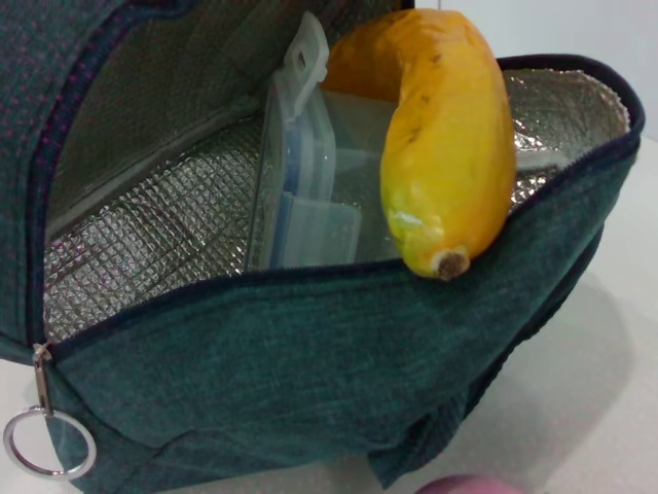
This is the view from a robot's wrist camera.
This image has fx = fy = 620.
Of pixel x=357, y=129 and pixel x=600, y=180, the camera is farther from pixel x=357, y=129.
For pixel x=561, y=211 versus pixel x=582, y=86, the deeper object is pixel x=582, y=86.
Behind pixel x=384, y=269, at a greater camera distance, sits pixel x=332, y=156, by 2.1 inches.
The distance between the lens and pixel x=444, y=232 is 6.5 inches.
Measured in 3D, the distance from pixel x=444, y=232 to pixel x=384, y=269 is 0.8 inches.
